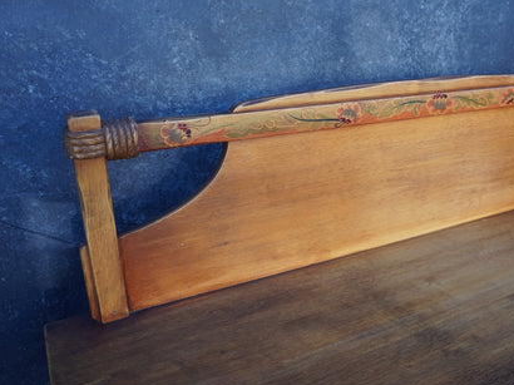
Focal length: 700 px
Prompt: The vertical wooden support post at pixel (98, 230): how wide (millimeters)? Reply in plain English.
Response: 43 mm wide.

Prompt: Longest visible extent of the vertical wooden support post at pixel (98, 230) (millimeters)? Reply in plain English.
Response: 321 mm.

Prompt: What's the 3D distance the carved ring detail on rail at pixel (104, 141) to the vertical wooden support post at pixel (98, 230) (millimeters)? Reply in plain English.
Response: It comes to 137 mm.

